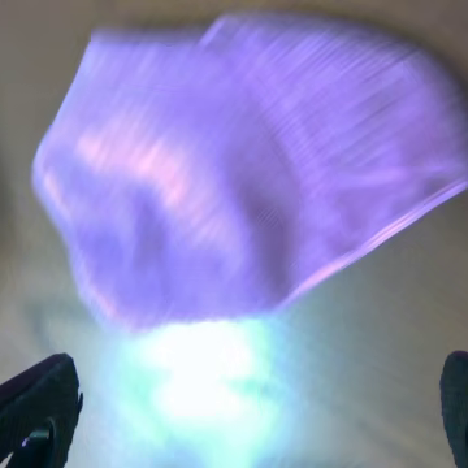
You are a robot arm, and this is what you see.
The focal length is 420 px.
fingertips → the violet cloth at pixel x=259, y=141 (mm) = 165
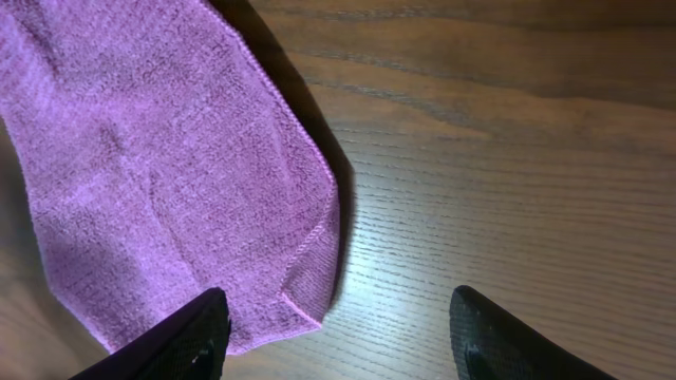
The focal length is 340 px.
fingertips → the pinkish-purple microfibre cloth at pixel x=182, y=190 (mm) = 179
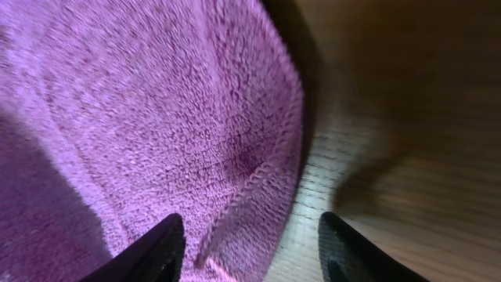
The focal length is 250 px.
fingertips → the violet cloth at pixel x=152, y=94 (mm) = 72
